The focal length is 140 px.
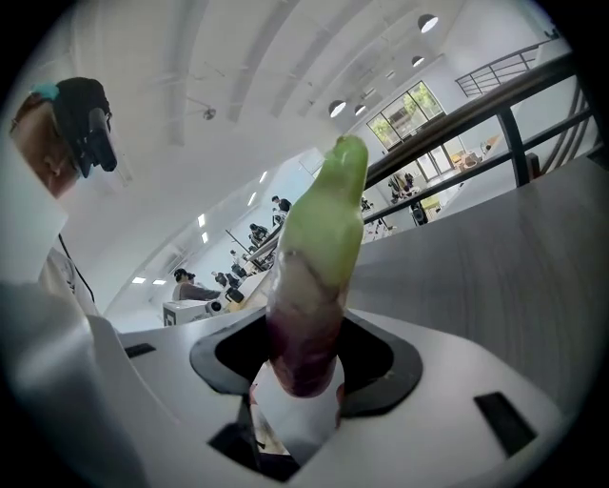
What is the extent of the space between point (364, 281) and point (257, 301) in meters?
1.412

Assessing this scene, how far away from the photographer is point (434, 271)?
0.306 meters

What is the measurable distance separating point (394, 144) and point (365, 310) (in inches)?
311.41

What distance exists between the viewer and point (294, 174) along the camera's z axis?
6.639 metres

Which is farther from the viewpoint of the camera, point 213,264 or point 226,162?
point 213,264

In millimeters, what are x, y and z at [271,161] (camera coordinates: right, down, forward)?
(-862, -1917, 3328)

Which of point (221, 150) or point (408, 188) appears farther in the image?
point (408, 188)

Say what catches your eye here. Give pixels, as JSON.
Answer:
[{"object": "eggplant", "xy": [315, 286]}]

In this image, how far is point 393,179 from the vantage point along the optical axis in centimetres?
639.7

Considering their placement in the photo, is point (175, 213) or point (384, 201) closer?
point (175, 213)

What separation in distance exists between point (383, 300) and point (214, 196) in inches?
116.06

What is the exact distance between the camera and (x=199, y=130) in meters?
2.041

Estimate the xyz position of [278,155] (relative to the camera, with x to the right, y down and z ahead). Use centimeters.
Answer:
(-72.8, -216.3, 347.1)

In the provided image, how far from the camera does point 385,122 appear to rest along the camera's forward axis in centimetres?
499.1

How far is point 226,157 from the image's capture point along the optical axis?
2.544 m

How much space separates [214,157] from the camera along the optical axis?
2.363 m

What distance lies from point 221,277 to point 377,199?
28.162 feet

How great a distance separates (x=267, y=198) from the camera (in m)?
6.964
